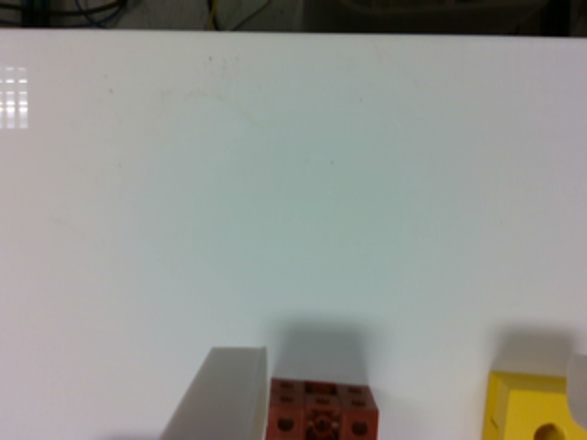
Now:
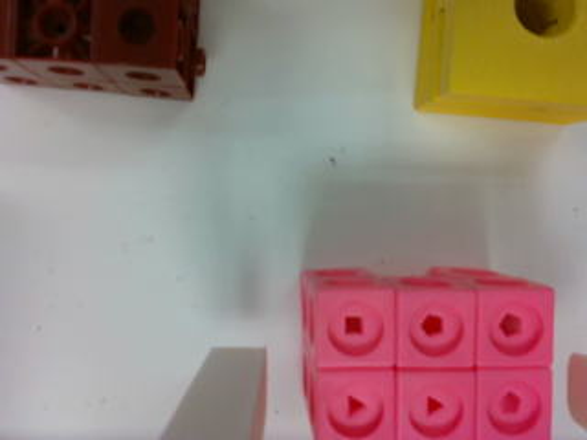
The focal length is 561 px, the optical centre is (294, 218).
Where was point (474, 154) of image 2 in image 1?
out of view
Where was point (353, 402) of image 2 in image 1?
out of view
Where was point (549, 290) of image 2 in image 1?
out of view
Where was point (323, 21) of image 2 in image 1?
[432, 408]
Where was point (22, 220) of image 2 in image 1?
out of view
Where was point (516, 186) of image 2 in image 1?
out of view
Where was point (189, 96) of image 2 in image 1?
out of view
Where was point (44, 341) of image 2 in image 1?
out of view
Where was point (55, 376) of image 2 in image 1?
out of view
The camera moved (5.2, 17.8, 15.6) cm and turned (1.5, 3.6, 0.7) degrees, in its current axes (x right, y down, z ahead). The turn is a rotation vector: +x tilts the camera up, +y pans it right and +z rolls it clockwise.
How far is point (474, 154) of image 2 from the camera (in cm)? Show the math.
In image 1: out of view, so can't triangulate
Estimated depth ≈ 17.8 cm
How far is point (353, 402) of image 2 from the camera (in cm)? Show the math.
In image 1: out of view, so can't triangulate
Estimated depth ≈ 13.9 cm
